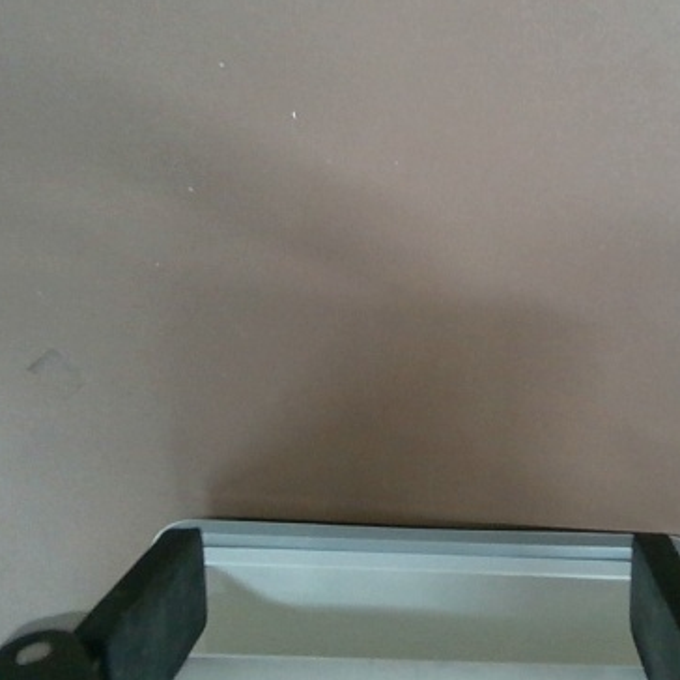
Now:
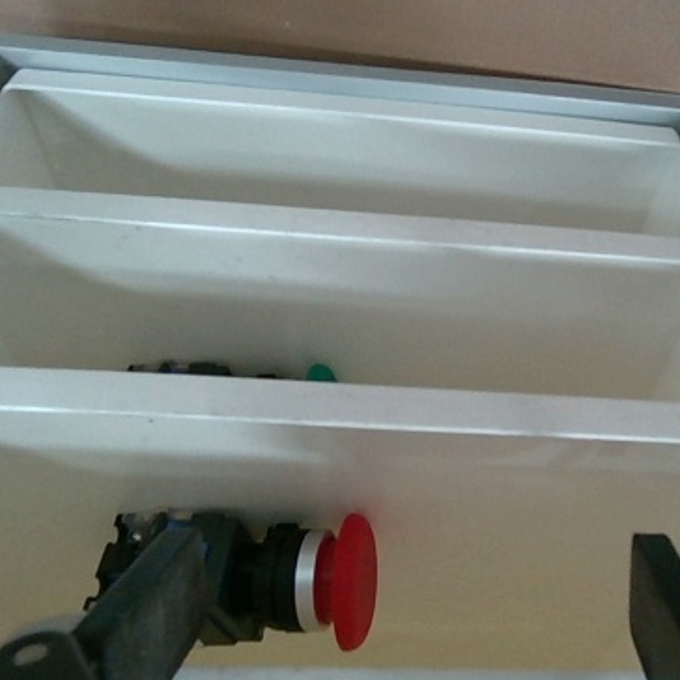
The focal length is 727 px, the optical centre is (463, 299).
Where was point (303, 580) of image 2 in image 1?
out of view
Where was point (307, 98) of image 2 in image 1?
[395, 558]
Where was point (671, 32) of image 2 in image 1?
[651, 495]
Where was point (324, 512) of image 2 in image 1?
out of view
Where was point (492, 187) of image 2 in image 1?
[532, 614]
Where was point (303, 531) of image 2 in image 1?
out of view
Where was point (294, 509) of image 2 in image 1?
out of view
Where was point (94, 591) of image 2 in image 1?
out of view
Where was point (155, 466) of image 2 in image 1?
out of view
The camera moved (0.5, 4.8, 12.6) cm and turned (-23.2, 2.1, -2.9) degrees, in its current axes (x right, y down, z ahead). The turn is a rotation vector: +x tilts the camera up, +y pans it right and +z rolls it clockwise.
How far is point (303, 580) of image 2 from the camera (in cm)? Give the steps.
In image 1: out of view, so can't triangulate
Estimated depth ≈ 20.7 cm
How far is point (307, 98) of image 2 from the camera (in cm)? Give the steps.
In image 1: (395, 558)
Lens distortion: small
Corrected for the turn = (395, 558) rotated by (23.2, -2.1, 2.9) degrees = (367, 250)
Parallax in y = 250 - 98 = 152 px
Pixels from centre = 250 - 299 = -49 px
Depth = (focal length × move down - pixels from centre × move ahead) / parallax = (727 × 4.8 - (-49) × 12.6) / 152 = (3489.6 - (-617.4)) / 152 = 4107 / 152 = 27.0 cm
